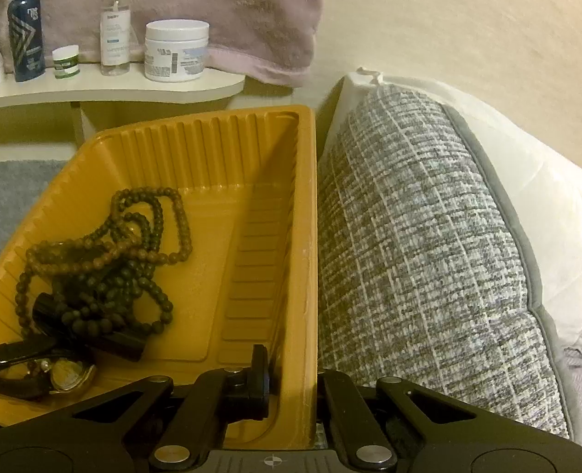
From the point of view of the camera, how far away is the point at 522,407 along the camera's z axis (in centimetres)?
12.3

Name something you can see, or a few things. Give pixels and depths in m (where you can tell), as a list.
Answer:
- grey tweed pillow (420, 240): 0.191 m
- black bracelet (16, 355)
- watch (66, 375): 0.163 m
- white pillow (572, 240)
- pink towel (227, 10): 0.297 m
- dark beaded necklace (122, 258)

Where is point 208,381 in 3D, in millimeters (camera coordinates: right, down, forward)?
(-21, 37, 82)

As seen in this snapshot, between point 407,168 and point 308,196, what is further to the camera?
point 407,168

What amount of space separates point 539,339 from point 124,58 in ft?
1.358

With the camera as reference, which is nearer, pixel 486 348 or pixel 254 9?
pixel 486 348

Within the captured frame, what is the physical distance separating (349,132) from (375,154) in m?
0.046

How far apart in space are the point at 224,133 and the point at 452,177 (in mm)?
180

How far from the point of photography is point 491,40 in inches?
13.51

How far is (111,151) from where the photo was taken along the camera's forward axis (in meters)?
0.283

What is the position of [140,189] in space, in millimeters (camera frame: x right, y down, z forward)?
(-141, -47, 301)

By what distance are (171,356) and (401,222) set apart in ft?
0.522

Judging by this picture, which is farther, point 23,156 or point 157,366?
point 23,156

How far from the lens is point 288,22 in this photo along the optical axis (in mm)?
303

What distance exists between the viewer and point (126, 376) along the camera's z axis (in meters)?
0.176

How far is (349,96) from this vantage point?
14.73 inches

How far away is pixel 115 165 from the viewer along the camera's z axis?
29.0 cm

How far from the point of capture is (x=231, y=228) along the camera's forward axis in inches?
9.97
